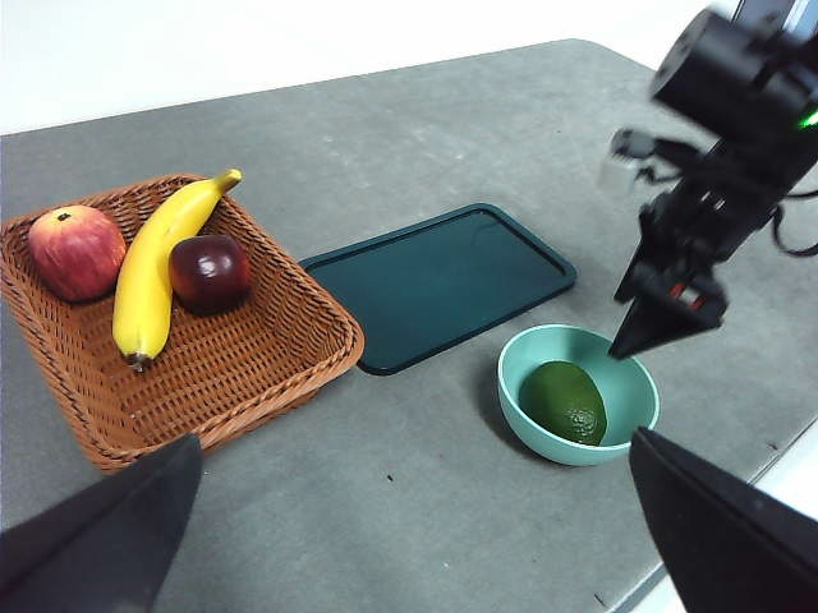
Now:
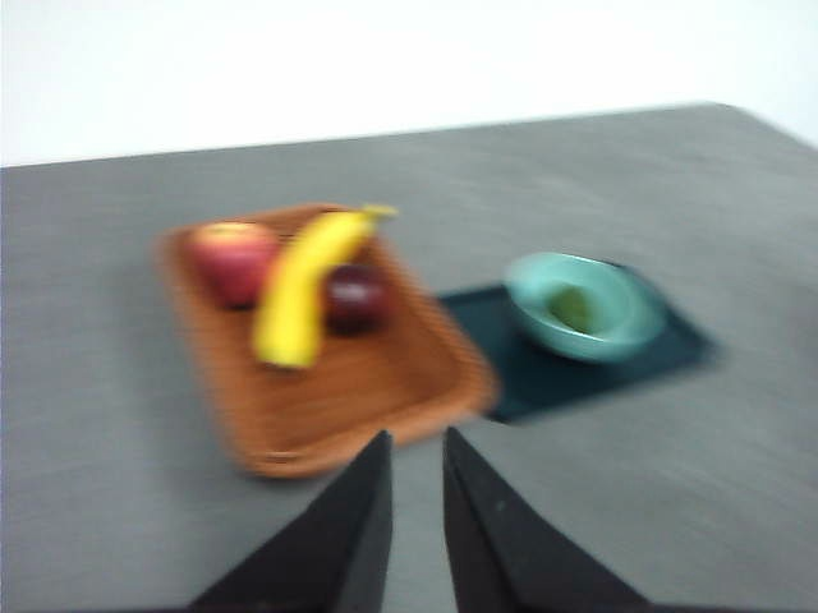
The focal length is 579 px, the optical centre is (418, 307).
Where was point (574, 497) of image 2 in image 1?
[460, 437]
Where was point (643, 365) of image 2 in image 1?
[517, 302]
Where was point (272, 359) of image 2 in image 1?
[130, 351]
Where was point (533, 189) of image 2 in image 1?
[401, 139]
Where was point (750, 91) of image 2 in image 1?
[602, 23]
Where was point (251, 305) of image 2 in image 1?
[109, 294]
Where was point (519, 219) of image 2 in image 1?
[389, 171]
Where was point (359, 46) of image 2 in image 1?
[195, 0]
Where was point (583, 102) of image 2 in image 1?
[444, 46]
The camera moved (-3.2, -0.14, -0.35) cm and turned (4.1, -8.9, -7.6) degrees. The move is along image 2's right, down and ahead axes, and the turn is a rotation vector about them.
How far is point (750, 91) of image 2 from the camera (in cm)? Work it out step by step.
Same point in image 1: (602, 23)
Lens distortion: small
Without the rotation = (602, 23) rotated by (-4.1, 8.9, 7.6) degrees = (735, 89)
Parallax in x = 735 - 750 = -15 px
Pixels from centre = 735 - 418 = 317 px
Depth = (focal length × move right - pixels from centre × move ahead) / parallax = (579 × (-3.2) - 317 × (-0.35)) / (-15) = (-1852.8 - (-110.95)) / (-15) = -1741.85 / (-15) = 116.1 cm
